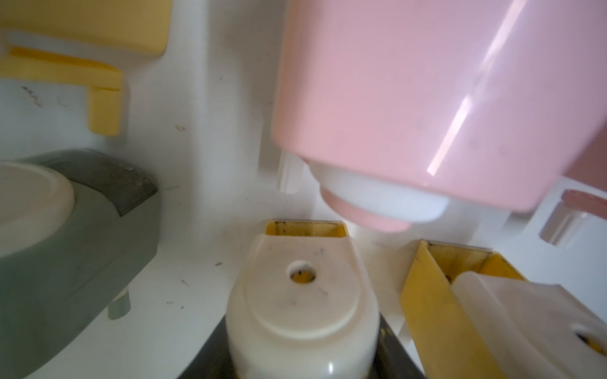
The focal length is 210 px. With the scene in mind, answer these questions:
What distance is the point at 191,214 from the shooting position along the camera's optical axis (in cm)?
13.2

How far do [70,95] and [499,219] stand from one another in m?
0.237

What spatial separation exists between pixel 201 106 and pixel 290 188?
2.37 inches

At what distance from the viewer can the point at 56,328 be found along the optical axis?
0.278ft

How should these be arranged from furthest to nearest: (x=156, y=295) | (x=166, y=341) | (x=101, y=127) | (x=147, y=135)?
(x=166, y=341) > (x=156, y=295) > (x=147, y=135) > (x=101, y=127)

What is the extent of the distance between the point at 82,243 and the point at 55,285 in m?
0.015

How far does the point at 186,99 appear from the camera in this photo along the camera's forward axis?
0.343ft

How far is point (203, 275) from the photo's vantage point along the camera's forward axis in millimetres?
152

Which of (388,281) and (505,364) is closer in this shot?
(505,364)

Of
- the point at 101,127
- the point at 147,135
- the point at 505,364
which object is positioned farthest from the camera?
the point at 147,135

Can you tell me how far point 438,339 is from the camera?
3.97 inches

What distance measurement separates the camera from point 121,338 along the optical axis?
191mm

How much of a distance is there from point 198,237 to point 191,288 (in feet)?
0.154

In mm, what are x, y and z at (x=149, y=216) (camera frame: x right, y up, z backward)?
(-87, -15, -120)

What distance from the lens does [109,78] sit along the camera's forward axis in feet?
0.276

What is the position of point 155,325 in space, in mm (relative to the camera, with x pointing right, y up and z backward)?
(-125, -109, -179)

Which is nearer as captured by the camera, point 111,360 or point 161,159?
point 161,159

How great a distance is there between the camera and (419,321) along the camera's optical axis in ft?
0.382

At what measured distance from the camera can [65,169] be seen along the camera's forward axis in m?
0.095

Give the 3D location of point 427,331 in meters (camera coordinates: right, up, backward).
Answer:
(0.065, -0.069, -0.109)

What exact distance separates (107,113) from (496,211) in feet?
0.641

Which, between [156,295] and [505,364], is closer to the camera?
[505,364]

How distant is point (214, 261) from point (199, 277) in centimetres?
2.0
